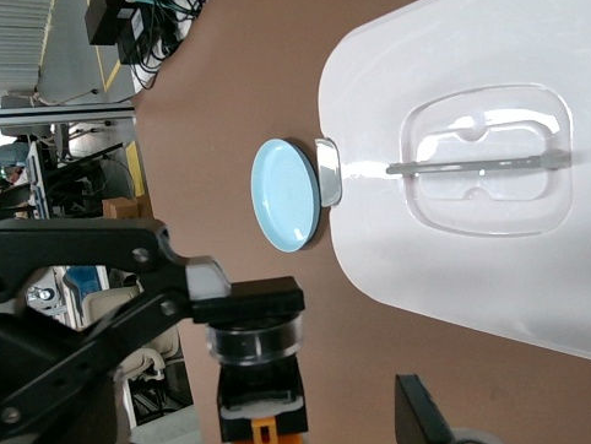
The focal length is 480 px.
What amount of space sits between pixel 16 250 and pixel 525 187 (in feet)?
0.90

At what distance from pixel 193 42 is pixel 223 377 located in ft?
3.07

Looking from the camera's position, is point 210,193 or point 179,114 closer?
point 210,193

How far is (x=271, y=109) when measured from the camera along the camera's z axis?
0.77 m

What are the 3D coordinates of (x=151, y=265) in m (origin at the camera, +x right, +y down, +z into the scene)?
(-0.045, 0.013, 0.146)

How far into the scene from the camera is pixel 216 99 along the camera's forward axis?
0.92 m

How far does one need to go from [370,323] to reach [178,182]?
68.0cm

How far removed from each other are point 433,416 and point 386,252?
28.0 centimetres

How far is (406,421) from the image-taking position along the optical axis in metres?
0.14

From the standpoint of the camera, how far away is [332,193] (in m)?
0.44

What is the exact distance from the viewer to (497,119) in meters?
0.30

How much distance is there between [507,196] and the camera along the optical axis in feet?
1.00

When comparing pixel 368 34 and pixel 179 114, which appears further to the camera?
pixel 179 114

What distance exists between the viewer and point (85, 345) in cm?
14.3

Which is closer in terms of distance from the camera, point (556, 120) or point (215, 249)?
point (556, 120)

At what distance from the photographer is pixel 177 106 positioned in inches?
42.84

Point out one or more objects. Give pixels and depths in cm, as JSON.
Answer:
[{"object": "switch", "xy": [259, 393], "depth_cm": 15.0}]

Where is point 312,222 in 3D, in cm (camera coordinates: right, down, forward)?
(2.4, 0.1, 70.3)
